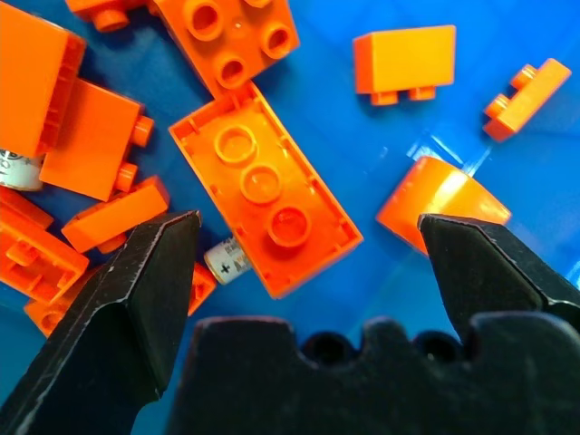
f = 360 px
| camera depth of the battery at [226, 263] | 12cm |
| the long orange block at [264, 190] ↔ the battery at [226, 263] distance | 3cm |
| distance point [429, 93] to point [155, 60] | 9cm |
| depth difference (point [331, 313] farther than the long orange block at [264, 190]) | 4cm |
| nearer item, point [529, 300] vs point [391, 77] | point [529, 300] |
